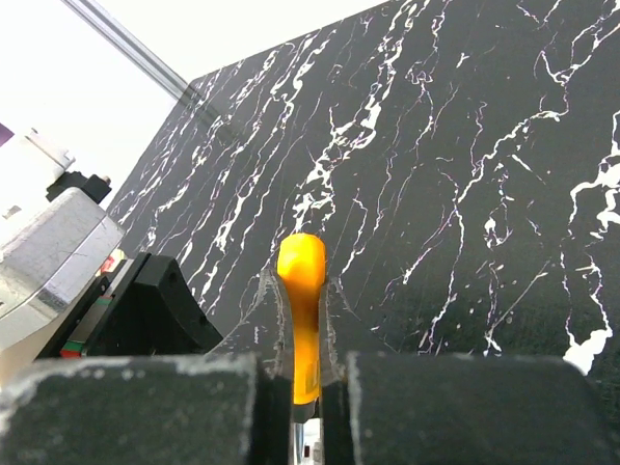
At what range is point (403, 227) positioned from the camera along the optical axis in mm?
271

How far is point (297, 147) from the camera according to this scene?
41.1 cm

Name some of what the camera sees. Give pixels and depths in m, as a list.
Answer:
- orange-handled screwdriver (302,293): 0.128 m

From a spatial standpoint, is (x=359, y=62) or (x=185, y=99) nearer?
(x=359, y=62)

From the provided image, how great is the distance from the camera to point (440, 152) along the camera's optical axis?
0.936ft

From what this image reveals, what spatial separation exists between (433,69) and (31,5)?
25.97 inches

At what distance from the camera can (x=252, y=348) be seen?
82mm

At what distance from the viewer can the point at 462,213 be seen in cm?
24.7

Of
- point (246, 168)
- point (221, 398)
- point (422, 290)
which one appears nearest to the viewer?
point (221, 398)

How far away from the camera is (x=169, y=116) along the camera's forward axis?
0.759 m

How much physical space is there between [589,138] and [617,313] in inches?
4.03

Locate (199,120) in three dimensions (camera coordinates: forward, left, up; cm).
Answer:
(64.2, 17.3, 17.6)

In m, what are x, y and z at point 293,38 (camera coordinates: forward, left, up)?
(0.576, 0.024, 0.275)

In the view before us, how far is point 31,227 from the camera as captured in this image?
0.375 feet

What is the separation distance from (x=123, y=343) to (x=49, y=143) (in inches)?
3.39

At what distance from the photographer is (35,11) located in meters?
0.649

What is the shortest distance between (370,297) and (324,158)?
158 mm

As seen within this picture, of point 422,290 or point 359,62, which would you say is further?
point 359,62
